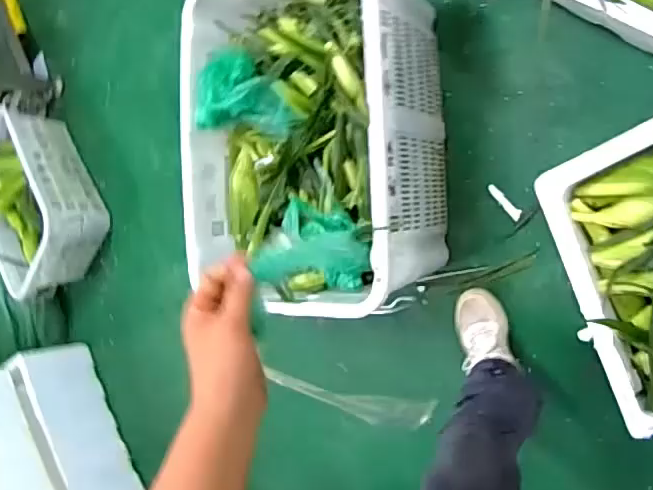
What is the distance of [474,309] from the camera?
49.38 inches

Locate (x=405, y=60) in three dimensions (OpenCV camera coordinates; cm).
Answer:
(14.7, -35.0, 112.4)

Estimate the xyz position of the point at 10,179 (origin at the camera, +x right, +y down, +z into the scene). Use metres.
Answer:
(-1.188, -0.215, 2.070)

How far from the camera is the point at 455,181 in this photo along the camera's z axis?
131.8cm

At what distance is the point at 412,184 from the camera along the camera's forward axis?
3.718ft

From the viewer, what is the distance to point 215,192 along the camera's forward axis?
1337mm

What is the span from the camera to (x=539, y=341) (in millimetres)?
1222

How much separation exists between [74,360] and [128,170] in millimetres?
757

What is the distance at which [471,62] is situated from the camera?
1.276 m

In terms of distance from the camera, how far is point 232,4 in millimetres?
1237

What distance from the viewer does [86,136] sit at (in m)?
2.141

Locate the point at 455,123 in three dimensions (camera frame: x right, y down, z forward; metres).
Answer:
(0.279, -0.263, 1.299)

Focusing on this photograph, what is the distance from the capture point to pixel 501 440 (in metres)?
0.804
